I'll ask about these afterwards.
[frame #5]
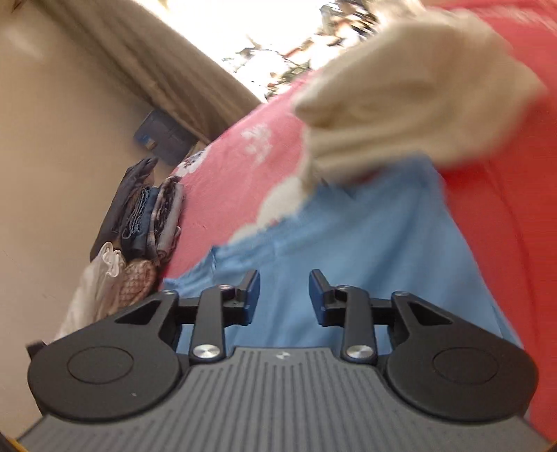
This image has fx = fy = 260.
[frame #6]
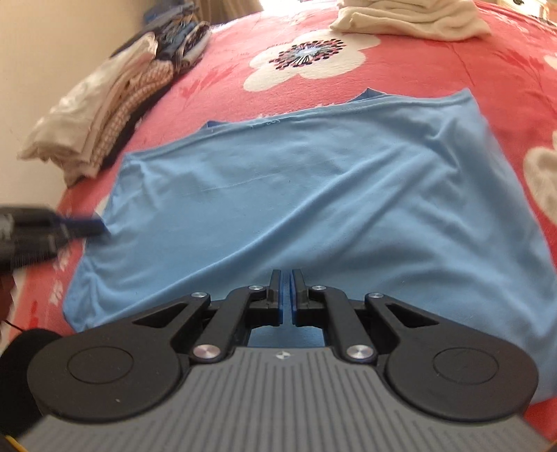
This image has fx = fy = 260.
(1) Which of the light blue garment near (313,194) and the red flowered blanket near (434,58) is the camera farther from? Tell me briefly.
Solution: My answer is the red flowered blanket.
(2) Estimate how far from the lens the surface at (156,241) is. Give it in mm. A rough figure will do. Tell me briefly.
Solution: Depth: 231 mm.
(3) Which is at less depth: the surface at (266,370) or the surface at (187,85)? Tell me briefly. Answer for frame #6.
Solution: Going with the surface at (266,370).
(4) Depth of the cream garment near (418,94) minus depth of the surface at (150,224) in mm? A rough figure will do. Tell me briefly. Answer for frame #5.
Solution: Just about -312 mm.
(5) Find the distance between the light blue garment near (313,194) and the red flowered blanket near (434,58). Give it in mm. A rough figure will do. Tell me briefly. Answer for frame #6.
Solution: Estimated: 302 mm.
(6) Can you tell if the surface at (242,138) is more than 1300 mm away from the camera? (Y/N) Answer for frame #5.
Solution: N
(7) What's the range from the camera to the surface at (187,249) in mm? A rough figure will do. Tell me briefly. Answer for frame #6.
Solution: 210 mm, roughly.
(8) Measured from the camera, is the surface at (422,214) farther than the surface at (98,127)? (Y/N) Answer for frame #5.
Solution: N
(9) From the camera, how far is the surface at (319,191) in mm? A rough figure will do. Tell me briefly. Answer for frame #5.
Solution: Somewhere near 294 mm.
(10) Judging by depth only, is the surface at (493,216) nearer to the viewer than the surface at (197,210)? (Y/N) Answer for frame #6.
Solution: Y
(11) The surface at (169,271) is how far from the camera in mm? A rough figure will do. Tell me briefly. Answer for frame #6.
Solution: Close to 206 mm.
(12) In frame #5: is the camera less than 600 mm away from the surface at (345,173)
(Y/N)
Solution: Y
